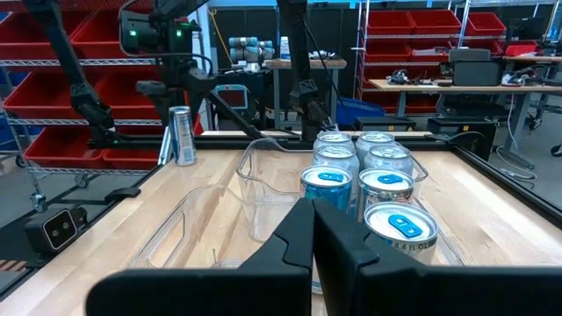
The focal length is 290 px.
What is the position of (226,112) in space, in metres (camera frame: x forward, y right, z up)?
(0.759, -0.153, 0.124)

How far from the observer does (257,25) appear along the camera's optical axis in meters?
3.607

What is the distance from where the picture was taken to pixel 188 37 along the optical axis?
58.3 centimetres

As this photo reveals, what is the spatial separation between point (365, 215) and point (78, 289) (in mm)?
344

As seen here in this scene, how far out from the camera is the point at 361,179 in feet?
0.912

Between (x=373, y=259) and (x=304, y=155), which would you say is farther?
(x=304, y=155)

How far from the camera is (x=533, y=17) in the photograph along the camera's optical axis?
3.405m

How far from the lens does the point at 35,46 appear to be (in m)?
1.645

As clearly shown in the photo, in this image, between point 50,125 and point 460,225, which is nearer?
point 460,225

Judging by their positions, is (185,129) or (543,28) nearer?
(185,129)

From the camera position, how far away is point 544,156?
2939 mm

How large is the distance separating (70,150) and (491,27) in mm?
4581

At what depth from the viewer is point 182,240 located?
41.6cm

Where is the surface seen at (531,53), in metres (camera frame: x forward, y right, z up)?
(3.118, 2.740, 1.164)

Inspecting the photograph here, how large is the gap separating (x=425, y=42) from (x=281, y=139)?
11.633ft

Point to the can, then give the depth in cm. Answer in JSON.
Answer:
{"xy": [183, 136], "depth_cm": 66.5}

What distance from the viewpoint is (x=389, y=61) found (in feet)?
11.618

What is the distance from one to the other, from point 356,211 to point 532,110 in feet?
15.359
